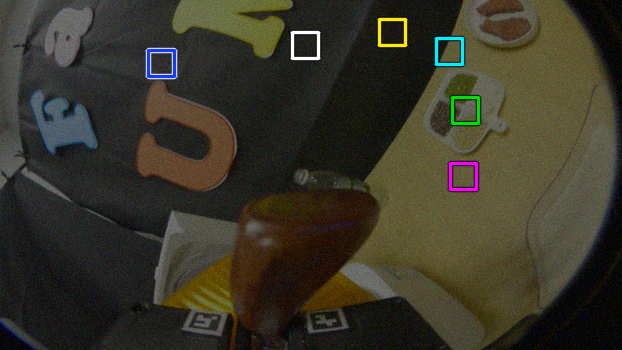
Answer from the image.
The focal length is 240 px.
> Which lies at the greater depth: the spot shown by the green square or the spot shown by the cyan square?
spot shown by the cyan square
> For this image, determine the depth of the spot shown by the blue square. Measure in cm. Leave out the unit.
43.8
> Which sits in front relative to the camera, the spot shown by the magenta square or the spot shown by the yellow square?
spot shown by the magenta square
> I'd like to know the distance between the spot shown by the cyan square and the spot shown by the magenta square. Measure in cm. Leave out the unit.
32.8
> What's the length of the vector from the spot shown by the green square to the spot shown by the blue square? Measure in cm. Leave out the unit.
68.8
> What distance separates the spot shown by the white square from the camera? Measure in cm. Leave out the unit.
47.0
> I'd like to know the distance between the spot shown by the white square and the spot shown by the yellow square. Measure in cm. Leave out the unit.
22.7
